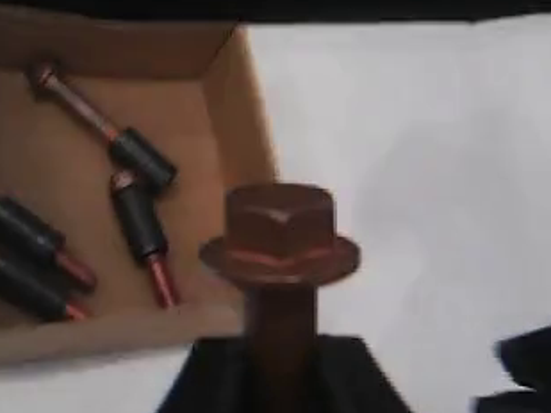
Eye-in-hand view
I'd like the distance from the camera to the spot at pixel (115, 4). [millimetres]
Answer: approx. 496 millimetres
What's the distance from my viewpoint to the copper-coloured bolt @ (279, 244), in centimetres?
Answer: approx. 10.3 centimetres
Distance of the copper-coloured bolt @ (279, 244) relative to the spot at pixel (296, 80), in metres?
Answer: approx. 0.423 metres
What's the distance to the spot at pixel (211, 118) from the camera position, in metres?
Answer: approx. 0.469 metres
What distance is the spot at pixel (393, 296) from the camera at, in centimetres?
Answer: approx. 48.2 centimetres
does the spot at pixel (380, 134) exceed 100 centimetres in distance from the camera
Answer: nope
